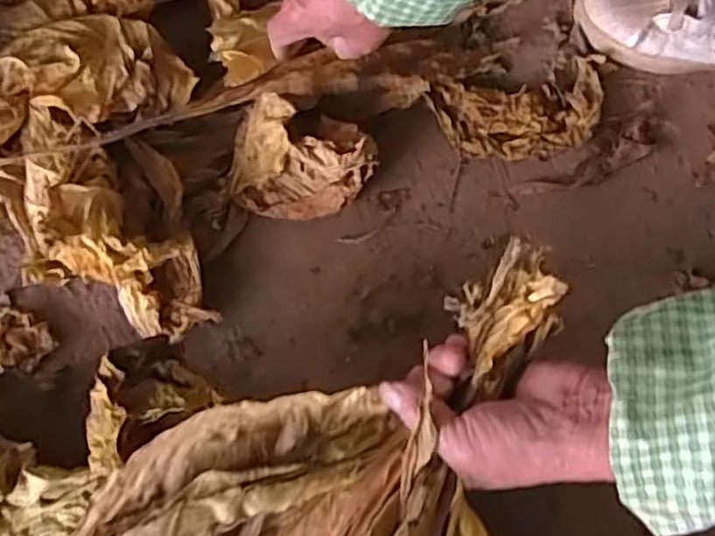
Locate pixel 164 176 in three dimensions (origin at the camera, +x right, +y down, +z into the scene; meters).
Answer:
(-0.141, -0.068, 0.497)

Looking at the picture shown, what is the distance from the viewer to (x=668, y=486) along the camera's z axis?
0.286 m

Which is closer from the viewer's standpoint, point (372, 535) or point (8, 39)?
point (372, 535)

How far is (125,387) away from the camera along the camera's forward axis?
1.356 feet

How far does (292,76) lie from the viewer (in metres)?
0.491

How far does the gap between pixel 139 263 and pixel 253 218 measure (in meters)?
0.097

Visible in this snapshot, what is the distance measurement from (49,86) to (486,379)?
1.232ft

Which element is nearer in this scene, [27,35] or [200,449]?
[200,449]

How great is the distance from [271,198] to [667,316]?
0.979 feet

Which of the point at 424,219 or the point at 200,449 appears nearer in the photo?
the point at 200,449

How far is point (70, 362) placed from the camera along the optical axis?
497mm

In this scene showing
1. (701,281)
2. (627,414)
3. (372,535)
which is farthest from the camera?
(701,281)

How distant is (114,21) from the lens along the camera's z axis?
51.1cm

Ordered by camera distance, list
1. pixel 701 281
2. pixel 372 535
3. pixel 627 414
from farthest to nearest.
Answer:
pixel 701 281 > pixel 372 535 > pixel 627 414

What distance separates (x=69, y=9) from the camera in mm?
511

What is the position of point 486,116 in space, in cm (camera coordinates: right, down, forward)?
(9.9, -11.6, 51.0)

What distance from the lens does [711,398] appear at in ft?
0.899

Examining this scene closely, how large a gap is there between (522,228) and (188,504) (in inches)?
11.90

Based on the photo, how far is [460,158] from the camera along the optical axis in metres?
0.519

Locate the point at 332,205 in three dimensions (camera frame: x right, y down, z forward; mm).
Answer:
(-17, -45, 489)

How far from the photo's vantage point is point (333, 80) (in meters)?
0.486

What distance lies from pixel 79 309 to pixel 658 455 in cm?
40.8

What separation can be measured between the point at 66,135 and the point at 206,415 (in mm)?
251
